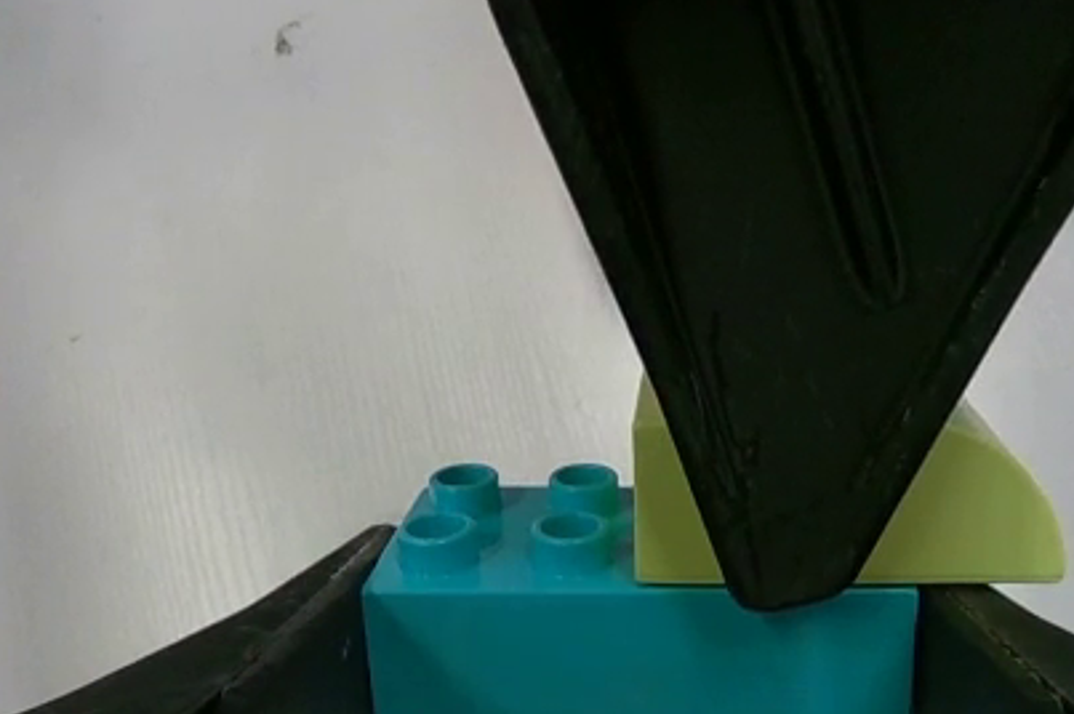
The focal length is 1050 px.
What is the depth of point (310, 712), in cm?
10.6
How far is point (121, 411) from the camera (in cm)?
37.7
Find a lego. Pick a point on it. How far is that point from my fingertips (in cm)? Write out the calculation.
Where the fingertips would meet: pixel (638, 553), depth ≈ 14.9 cm
Lego: pixel (507, 616), depth ≈ 11.9 cm
Forward = object depth - fingertip depth = 11.9 - 14.9 = -3.0 cm
Right of the fingertips ≈ -1.5 cm
Down from the fingertips ≈ 0.3 cm
Straight-line distance = sqrt(forward^2 + right^2 + down^2) = sqrt((-3.0)^2 + (-1.5)^2 + 0.3^2) = 3.4 cm
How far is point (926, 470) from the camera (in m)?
0.116
